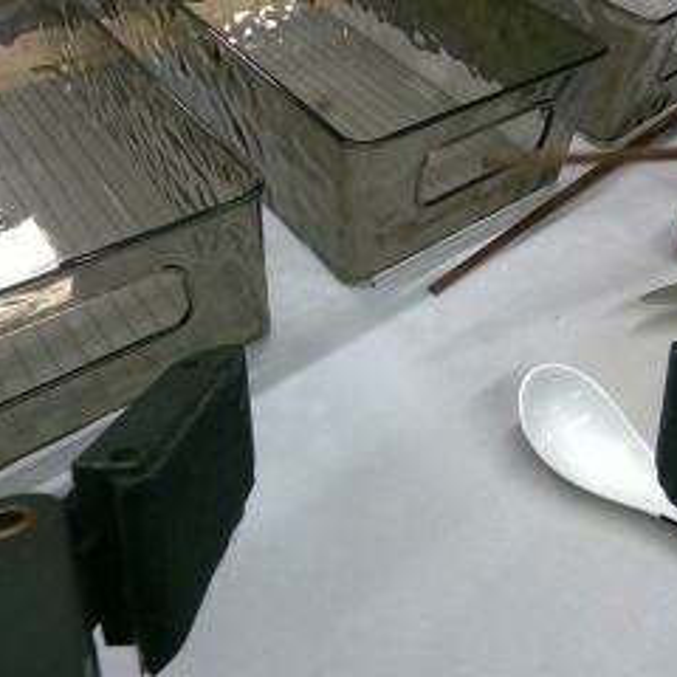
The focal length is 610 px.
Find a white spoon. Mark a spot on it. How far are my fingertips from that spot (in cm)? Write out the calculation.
Where the fingertips would meet: at (460, 379), depth ≈ 11.4 cm
White spoon: at (588, 435), depth ≈ 23.4 cm
Ahead = object depth - fingertip depth = 23.4 - 11.4 = 12.0 cm
Right of the fingertips ≈ 5.9 cm
Down from the fingertips ≈ 3.0 cm
Total distance = √(ahead² + right² + down²) = √(12.0² + 5.9² + 3.0²) = 13.7 cm
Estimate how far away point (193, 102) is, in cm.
31.9
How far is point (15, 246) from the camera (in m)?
0.275
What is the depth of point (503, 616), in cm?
20.0
